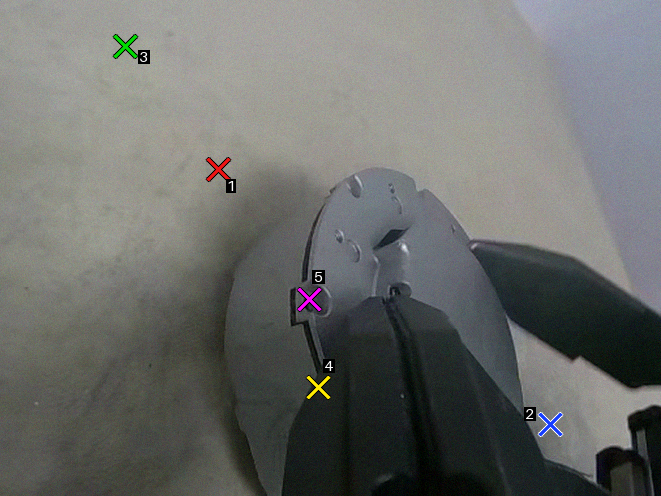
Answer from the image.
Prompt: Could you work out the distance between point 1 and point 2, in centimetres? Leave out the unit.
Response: 19.7

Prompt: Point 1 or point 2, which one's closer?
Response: point 1

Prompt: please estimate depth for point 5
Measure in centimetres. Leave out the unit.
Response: 10.1

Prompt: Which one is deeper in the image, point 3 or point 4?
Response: point 3

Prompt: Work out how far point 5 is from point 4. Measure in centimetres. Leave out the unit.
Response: 3.3

